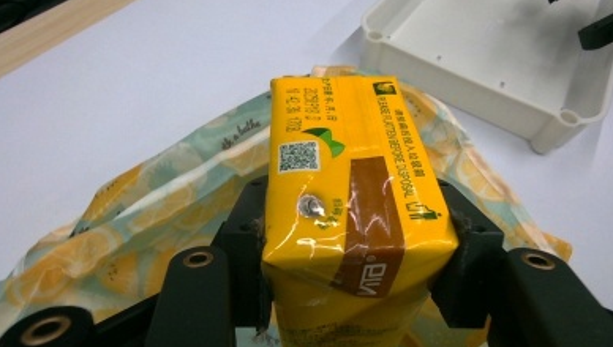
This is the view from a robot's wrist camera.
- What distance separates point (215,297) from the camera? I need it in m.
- 0.059 metres.
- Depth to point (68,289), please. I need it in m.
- 0.161 metres.
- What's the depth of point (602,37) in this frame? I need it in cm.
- 28.0 centimetres.
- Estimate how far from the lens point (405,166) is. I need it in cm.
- 8.2 centimetres.
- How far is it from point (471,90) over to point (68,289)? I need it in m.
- 0.297 metres.
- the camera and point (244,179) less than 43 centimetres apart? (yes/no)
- Yes.
